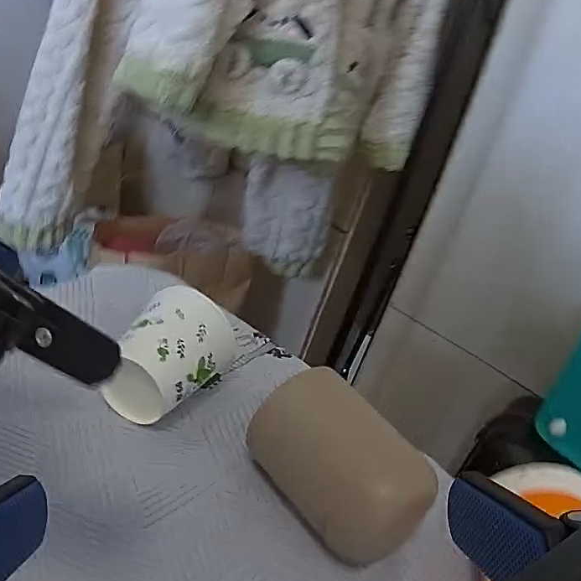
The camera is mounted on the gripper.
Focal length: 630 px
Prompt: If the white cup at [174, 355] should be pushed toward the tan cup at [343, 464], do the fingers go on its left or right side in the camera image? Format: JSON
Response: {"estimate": "left"}

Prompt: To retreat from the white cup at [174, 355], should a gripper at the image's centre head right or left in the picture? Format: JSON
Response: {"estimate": "right"}

